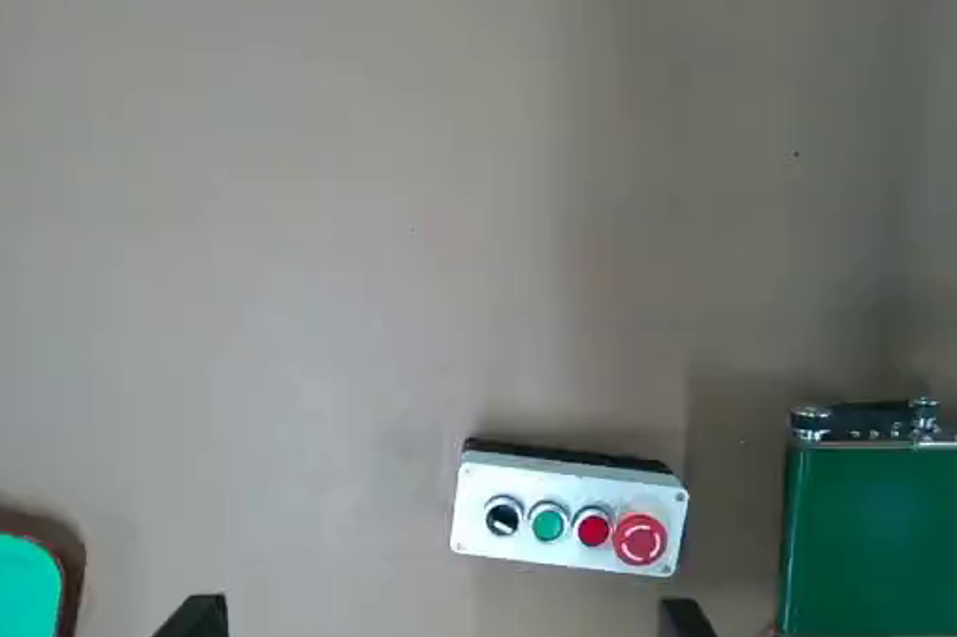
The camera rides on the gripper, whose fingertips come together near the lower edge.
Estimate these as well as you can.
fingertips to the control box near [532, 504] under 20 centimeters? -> nope
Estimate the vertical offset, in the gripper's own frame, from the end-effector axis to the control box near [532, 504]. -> down 9.3 centimeters
